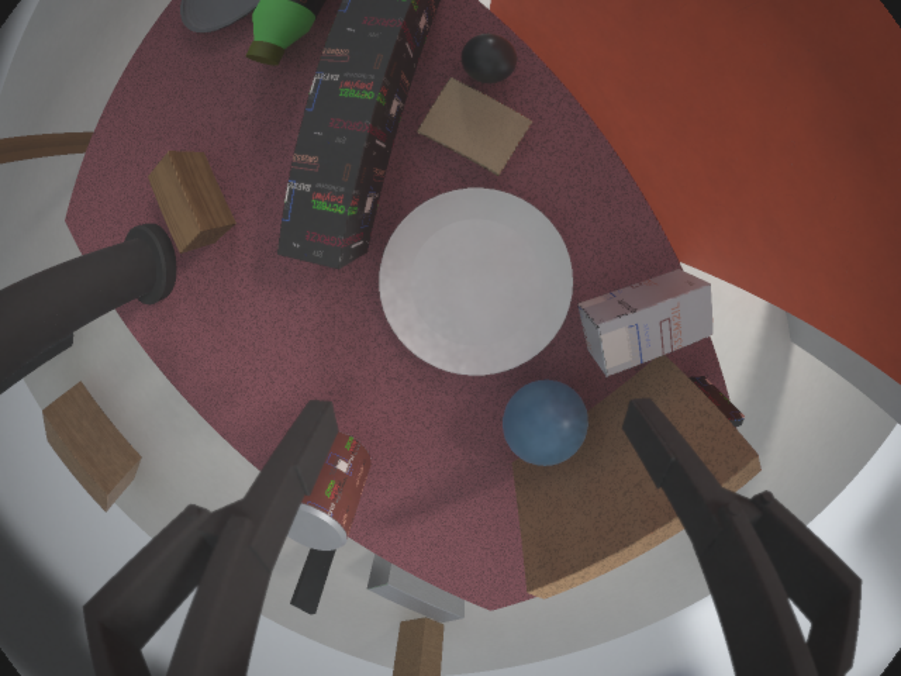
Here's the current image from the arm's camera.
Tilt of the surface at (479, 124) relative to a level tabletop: 0 degrees
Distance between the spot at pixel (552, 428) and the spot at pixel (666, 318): 4.8 inches
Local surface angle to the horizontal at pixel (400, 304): 20 degrees
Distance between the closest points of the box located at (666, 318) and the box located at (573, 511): 1.2 inches
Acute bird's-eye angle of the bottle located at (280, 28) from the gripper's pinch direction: 66 degrees
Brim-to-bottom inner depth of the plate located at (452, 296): 0.4 inches
